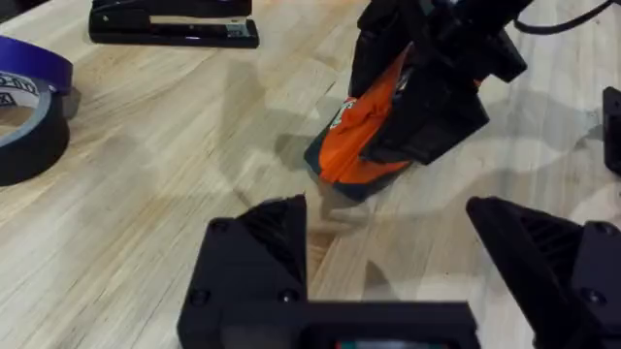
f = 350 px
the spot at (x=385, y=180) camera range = 38.4 cm
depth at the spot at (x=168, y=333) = 26.1 cm
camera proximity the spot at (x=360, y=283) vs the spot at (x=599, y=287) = The spot at (x=599, y=287)
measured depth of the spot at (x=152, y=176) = 32.0 cm
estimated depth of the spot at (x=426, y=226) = 36.7 cm
